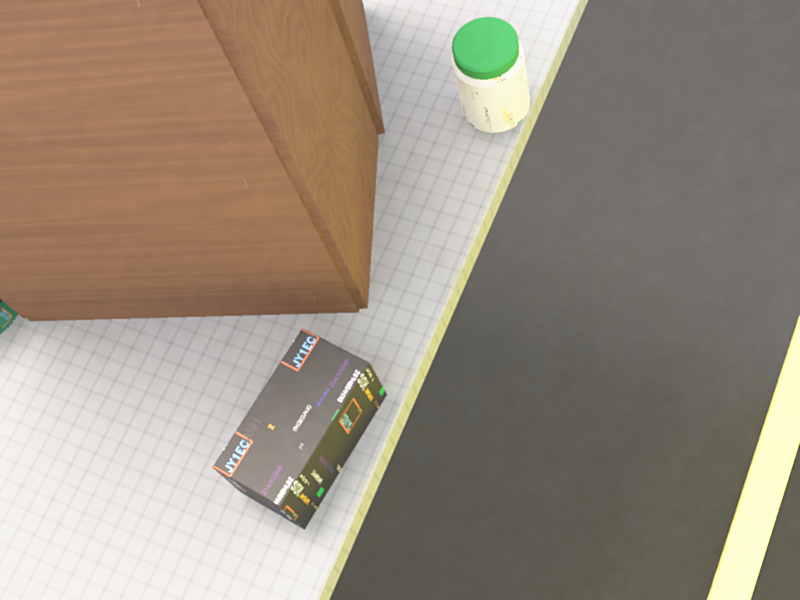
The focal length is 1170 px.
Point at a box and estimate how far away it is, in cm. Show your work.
Location: (302, 428)
Opposite edges: (256, 501), (347, 352)
Span in pixels = √((347 - 256)² + (501 - 352)²) = 175 px
Actual span ≈ 13.0 cm
Depth = focal length × actual span / span in pixels = 1170 × 13.0 / 175 = 86.9 cm
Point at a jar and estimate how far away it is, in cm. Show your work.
Location: (490, 74)
Opposite edges: (481, 17), (498, 131)
Span in pixels = √((498 - 481)² + (131 - 17)²) = 115 px
Actual span ≈ 10.3 cm
Depth = focal length × actual span / span in pixels = 1170 × 10.3 / 115 = 104.8 cm
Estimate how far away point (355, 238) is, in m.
0.953
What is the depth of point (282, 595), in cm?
90.5
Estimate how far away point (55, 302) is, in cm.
100.4
